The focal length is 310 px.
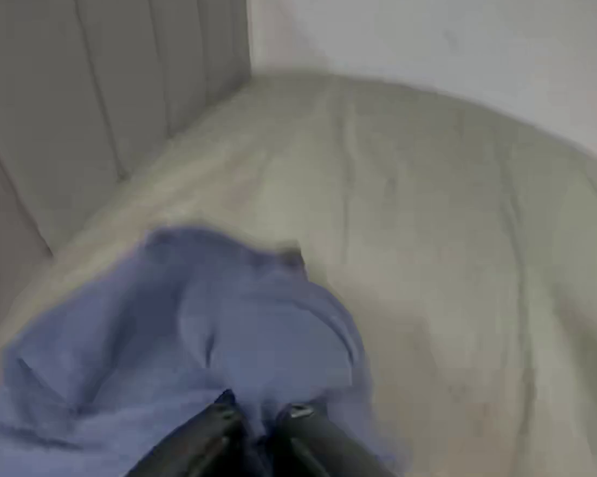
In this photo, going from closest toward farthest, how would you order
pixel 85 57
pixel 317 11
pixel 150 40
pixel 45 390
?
pixel 45 390 → pixel 85 57 → pixel 150 40 → pixel 317 11

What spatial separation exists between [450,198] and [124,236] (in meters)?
0.417

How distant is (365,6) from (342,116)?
46.0 cm

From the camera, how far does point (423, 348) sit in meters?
0.238

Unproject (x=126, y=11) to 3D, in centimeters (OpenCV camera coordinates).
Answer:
(-22.8, -33.3, 31.6)

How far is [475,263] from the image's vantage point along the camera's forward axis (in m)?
0.311

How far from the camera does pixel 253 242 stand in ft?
1.029

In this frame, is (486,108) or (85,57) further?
(486,108)

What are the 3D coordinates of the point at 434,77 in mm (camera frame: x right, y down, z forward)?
(418, -486, 801)

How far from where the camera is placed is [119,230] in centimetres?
32.1

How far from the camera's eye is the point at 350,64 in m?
0.840

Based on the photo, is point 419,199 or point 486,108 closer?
point 419,199

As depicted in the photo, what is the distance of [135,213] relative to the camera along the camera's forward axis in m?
0.344

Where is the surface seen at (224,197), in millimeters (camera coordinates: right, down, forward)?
(-89, -50, 366)

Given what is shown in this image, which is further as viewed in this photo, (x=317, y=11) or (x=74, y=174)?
(x=317, y=11)

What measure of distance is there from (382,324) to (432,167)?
0.300m

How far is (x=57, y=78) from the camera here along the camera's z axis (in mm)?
249

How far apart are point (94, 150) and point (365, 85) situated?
663mm

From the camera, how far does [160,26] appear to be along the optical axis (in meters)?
0.397

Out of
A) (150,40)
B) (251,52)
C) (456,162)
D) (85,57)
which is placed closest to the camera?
(85,57)

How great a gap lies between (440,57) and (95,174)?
0.918 meters

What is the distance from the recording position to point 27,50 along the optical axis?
19.6 cm

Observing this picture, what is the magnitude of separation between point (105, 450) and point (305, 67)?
39.04 inches
